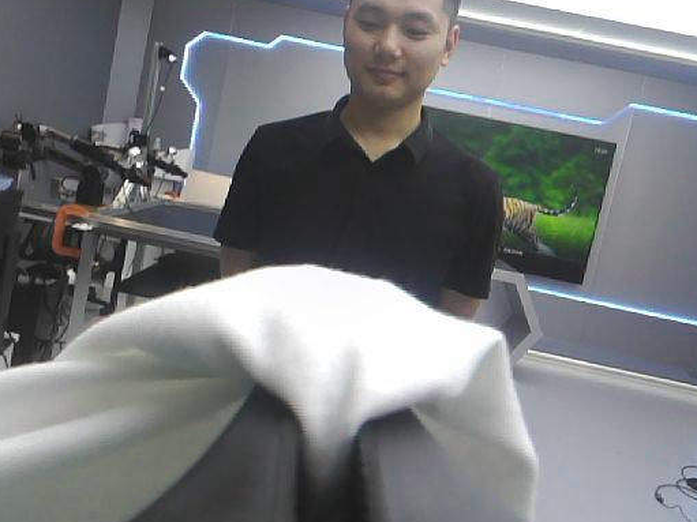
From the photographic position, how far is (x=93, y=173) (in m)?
2.309

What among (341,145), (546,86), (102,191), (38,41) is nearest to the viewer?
(341,145)

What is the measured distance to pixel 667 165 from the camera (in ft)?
15.419

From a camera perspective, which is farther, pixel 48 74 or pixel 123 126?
pixel 123 126

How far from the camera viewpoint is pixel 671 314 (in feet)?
15.994

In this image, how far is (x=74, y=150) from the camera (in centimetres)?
234.1

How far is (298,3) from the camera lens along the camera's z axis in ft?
15.141

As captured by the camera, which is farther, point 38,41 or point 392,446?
point 38,41

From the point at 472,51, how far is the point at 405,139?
3.501 m

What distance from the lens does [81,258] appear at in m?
2.259

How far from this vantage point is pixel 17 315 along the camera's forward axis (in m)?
2.402

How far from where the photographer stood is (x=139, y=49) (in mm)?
4649

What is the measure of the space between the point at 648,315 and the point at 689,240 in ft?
1.925

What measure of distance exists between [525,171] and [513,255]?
56.5cm

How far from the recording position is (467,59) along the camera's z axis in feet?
14.125

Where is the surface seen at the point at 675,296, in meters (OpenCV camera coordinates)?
(2.275, 0.239, 4.880)

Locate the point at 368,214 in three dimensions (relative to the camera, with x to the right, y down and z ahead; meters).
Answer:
(0.033, -0.075, 1.080)

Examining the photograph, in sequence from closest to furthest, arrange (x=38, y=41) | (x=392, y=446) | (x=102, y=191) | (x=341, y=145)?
(x=392, y=446) → (x=341, y=145) → (x=102, y=191) → (x=38, y=41)

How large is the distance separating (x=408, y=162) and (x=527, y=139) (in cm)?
356.0

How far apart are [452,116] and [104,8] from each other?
7.920 ft

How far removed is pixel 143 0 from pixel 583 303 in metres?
3.747

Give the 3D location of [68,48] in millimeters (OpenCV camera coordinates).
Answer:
(-1714, -1305, 4007)
